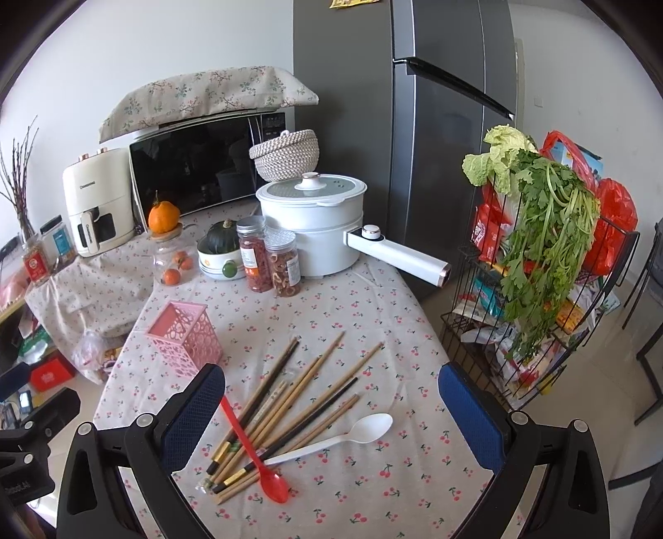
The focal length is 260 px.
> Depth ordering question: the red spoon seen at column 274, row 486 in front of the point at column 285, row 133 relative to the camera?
yes
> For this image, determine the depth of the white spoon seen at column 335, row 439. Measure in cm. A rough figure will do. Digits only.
26
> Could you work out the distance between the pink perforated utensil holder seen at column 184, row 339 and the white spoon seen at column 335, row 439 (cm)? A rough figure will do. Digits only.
22
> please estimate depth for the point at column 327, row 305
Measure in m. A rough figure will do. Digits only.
0.48
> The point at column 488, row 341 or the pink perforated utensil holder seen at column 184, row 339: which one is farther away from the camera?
point at column 488, row 341
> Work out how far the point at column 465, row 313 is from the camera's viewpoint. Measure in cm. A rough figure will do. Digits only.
50
